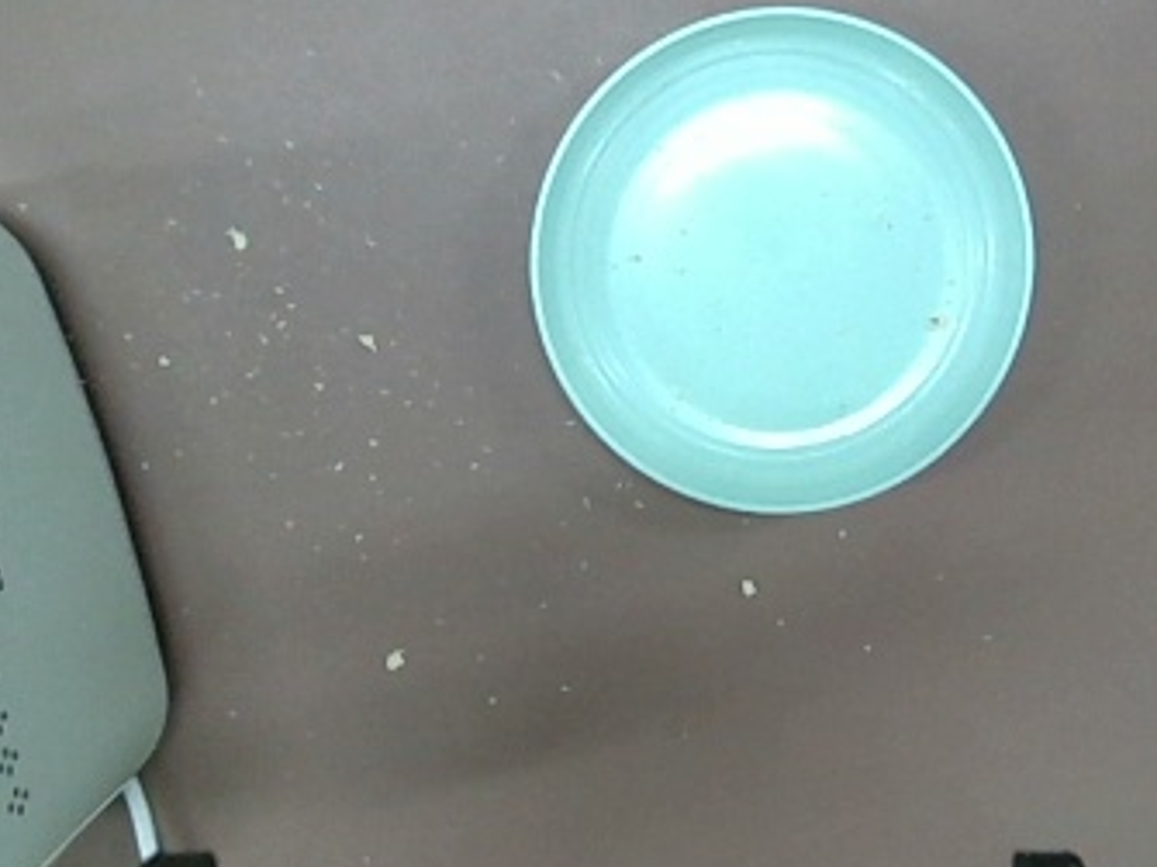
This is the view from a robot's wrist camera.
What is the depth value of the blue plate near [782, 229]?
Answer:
Roughly 54.2 cm
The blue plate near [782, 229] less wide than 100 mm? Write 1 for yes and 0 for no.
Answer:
0
